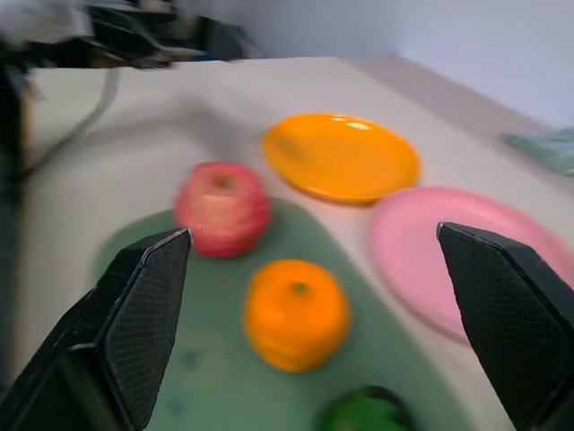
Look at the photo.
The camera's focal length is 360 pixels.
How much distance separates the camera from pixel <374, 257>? 32.4cm
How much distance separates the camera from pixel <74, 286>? 27.6cm
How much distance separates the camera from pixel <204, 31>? 28.0cm
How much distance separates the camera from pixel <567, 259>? 33.0cm
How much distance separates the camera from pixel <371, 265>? 31.9cm
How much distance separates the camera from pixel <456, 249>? 9.2cm
